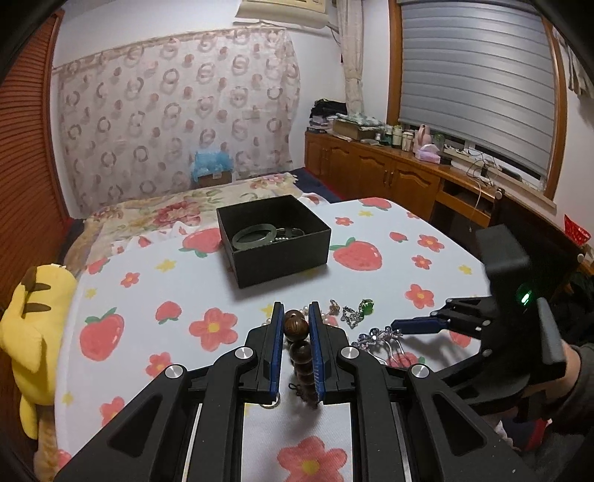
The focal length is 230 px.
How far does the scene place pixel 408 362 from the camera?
195 mm

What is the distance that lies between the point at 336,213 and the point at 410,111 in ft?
5.868

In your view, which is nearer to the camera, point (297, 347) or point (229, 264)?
point (297, 347)

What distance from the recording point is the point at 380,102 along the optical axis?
1675 millimetres

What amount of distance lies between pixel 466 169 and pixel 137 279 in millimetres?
1832

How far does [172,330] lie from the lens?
8.61 inches

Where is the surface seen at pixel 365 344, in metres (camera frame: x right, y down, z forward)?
(0.070, 0.094, 0.212)

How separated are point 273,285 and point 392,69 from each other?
2.156 metres

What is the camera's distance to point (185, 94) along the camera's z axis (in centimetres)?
143.5

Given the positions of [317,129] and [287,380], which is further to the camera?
[317,129]

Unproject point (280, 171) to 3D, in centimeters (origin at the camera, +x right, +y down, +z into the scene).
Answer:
(-16.6, -81.7, 221.1)

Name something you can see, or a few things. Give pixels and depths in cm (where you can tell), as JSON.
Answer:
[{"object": "bed", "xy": [167, 211], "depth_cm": 108.1}, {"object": "yellow plush toy", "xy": [33, 323]}, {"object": "brown wooden bead bracelet", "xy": [299, 347]}, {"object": "green bangle", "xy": [254, 239]}, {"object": "black box", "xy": [273, 239]}]

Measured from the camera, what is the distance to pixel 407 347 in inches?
8.30

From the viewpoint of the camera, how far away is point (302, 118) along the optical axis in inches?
81.13

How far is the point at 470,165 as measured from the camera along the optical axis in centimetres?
117.7

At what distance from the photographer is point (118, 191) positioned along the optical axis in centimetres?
154.9

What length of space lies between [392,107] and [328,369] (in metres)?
2.189

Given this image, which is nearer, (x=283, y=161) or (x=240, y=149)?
(x=240, y=149)
